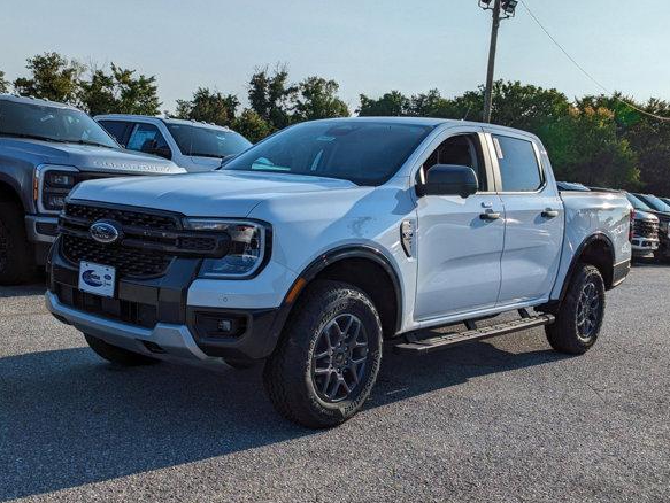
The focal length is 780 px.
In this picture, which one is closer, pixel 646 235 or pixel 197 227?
pixel 197 227

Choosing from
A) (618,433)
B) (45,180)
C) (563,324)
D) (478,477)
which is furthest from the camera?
(45,180)

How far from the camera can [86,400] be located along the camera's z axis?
4.56 metres

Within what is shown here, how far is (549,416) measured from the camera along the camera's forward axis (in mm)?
4833

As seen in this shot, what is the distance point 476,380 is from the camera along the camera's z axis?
561 centimetres

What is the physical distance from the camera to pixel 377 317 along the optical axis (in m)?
4.45

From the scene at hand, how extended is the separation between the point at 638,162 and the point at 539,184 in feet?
146

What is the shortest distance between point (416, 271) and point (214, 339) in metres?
1.45

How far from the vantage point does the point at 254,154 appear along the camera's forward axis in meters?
5.61

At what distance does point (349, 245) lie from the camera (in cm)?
425

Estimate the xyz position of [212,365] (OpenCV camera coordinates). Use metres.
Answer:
(-0.63, 0.58, 3.95)

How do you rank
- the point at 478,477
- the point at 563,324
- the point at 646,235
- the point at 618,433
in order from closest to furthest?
the point at 478,477
the point at 618,433
the point at 563,324
the point at 646,235

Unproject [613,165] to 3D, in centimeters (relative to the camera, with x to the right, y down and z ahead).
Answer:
(1504, -463, 4226)

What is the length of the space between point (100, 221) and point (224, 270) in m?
0.83

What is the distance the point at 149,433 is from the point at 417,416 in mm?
1573

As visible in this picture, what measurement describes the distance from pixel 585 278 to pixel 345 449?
3323mm

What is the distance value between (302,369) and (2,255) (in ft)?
16.9

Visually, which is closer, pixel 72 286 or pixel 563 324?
pixel 72 286

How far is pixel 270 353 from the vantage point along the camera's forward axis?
3946mm

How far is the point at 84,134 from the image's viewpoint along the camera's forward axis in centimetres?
917

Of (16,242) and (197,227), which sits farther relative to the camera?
(16,242)

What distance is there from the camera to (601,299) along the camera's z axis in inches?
269

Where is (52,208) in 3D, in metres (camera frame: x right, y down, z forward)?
(-2.83, -0.43, 7.77)
